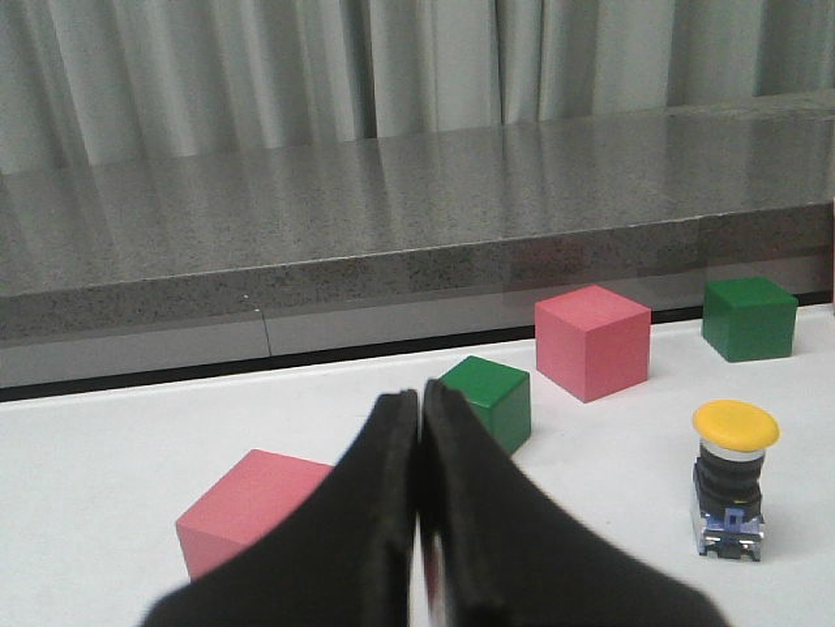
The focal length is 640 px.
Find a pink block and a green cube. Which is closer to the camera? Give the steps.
Pink block: pixel (592, 332), depth: about 44.9 cm
Green cube: pixel (497, 391), depth: about 40.3 cm
Comparison: 40.3 < 44.9
Answer: green cube
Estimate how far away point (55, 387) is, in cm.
56.2
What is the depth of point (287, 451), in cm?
45.1
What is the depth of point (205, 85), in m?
1.08
